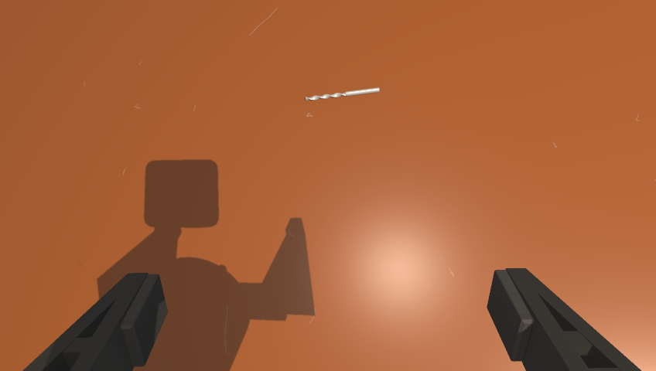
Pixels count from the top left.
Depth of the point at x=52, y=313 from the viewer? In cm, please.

30.8 cm, roughly.

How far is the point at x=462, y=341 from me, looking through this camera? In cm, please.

25.3 cm or so.

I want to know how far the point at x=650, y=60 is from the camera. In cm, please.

That's 28.3 cm.

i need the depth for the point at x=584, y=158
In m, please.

It's roughly 0.272 m from the lens.

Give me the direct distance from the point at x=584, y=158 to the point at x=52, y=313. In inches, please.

About 14.4 in, straight-line.

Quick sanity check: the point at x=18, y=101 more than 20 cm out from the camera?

Yes.

